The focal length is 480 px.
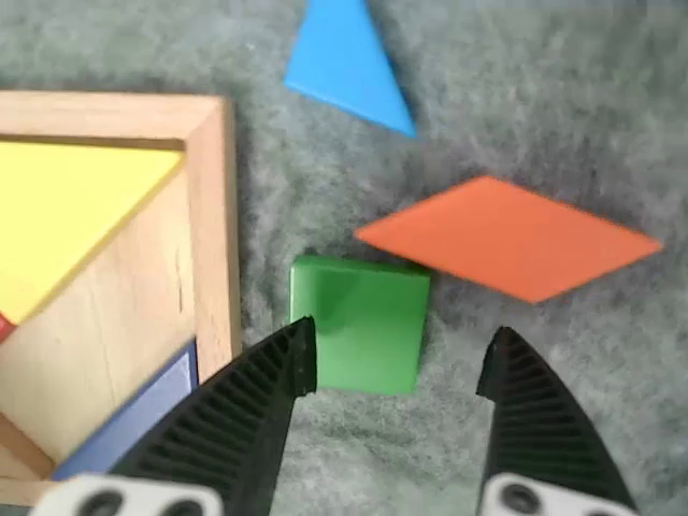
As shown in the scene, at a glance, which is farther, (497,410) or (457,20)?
(457,20)

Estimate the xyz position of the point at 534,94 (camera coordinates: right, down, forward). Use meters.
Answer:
(0.045, -0.041, 0.121)

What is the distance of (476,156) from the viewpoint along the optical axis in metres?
0.125

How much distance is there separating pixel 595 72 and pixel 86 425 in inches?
6.83

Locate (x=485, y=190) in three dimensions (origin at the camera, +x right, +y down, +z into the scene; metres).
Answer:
(0.031, -0.016, 0.116)

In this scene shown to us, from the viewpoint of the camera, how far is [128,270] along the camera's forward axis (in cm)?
13.7

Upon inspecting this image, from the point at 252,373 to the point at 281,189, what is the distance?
0.050 m

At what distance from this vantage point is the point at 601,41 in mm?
117

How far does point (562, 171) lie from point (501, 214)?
0.022 meters

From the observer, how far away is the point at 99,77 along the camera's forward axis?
0.419 feet

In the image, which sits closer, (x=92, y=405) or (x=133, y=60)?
(x=133, y=60)

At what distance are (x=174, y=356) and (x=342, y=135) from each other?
78 mm

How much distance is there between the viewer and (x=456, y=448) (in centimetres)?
14.6

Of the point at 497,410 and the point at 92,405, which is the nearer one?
the point at 497,410

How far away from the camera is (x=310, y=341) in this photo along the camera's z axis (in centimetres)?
12.0

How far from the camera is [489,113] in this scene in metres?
0.122

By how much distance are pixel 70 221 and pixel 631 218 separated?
146mm

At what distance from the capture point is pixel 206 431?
0.088 m

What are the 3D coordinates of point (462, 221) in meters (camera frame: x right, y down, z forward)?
(0.026, -0.009, 0.118)

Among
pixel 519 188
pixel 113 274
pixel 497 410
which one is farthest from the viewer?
pixel 113 274

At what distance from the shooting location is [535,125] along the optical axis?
0.401 feet

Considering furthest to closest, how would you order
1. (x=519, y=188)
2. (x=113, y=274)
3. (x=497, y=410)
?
1. (x=113, y=274)
2. (x=519, y=188)
3. (x=497, y=410)

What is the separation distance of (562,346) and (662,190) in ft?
0.158
